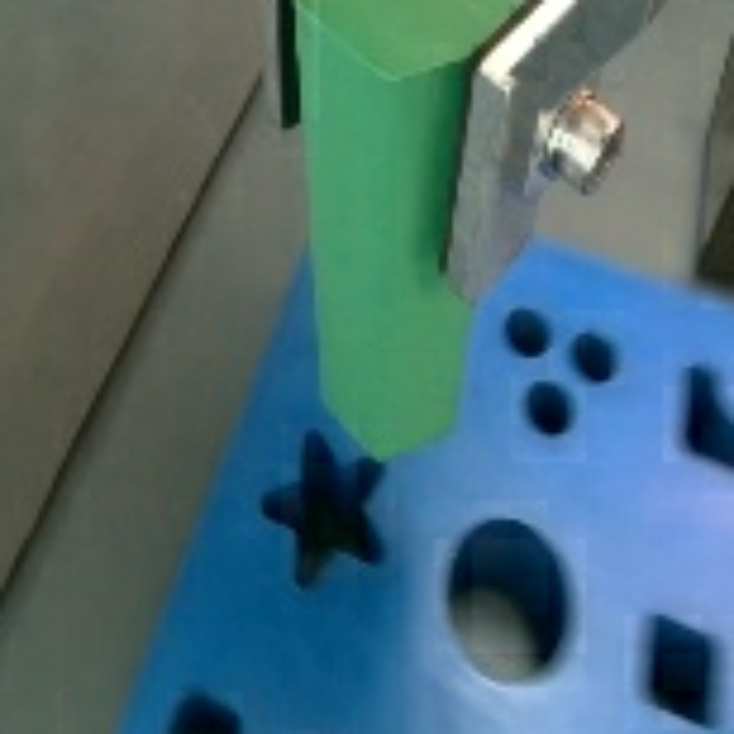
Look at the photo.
Q1. How far does point (131, 579) lie from the point of view of this shot?
A1. about 30.3 cm

Q2. distance camera point (602, 703)
A2. about 23.7 cm

Q3. How far back from the lens is point (321, 607)?
A3. about 24.9 cm

Q4. I'm trying to tell which is farther from the camera, point (226, 78) or point (30, 54).
A4. point (226, 78)

Q5. Point (469, 26) and point (135, 145): which is further from the camera?
A5. point (135, 145)

Q6. How far is it from point (30, 54) over to point (226, 78)?
A6. about 10.8 cm

